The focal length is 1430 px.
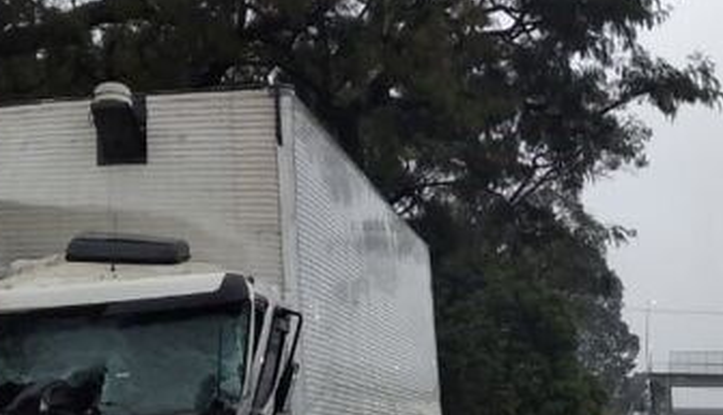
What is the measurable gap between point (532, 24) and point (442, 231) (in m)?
6.44

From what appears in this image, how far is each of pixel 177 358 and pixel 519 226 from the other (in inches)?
1041

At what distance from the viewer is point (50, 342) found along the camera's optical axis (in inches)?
411

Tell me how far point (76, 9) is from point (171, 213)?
9131 millimetres

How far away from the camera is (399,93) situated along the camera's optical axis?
951 inches

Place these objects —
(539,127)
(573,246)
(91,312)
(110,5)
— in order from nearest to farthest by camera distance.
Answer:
(91,312), (110,5), (539,127), (573,246)

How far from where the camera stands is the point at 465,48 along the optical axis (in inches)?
924

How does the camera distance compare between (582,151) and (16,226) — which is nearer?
(16,226)

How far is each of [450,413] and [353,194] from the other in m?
26.4

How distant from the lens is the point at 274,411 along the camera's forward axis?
10.5 metres

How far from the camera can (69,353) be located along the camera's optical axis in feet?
33.9

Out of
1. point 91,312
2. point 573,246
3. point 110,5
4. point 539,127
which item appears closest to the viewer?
point 91,312

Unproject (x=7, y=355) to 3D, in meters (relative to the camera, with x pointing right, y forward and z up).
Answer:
(-2.55, 10.52, -1.08)

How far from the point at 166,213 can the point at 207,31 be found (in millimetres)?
9075

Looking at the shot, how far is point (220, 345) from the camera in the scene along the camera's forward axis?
10.2m

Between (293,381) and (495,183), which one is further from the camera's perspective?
(495,183)

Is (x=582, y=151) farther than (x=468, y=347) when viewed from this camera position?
No

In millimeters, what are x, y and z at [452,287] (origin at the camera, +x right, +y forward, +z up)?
(2757, 43098, -2397)

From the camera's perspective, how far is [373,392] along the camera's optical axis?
47.2 ft

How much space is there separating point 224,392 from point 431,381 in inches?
372

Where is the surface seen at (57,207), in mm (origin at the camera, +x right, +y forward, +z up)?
(-2375, 11445, -7)

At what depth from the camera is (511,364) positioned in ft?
137

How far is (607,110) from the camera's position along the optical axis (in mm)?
29851
